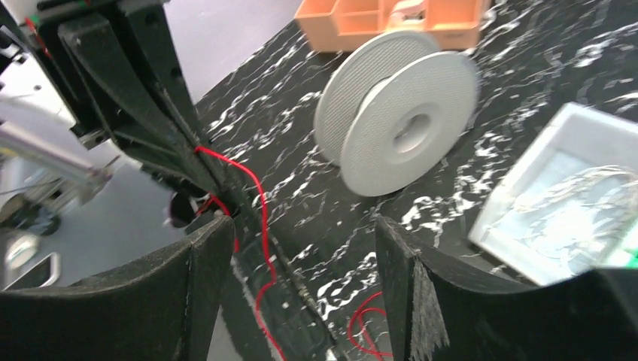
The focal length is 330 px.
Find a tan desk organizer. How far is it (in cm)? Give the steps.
Position in the image: (339, 22)
Opposite edges: (299, 25), (479, 25)
Span in pixels = 479 - 299 = 180 px
Real span: about 32.6 cm
Depth = focal length * real span / span in pixels = 330 * 32.6 / 180 = 59.8 cm
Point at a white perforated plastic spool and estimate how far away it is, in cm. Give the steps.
Position in the image: (381, 56)
Opposite edges: (316, 141), (413, 31)
Span in pixels = sqrt((413 - 316)^2 + (141 - 31)^2) = 147 px
Real span: about 16.7 cm
Depth = focal length * real span / span in pixels = 330 * 16.7 / 147 = 37.5 cm
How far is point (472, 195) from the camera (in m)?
0.43
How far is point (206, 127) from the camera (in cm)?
72.7
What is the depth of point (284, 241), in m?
0.51
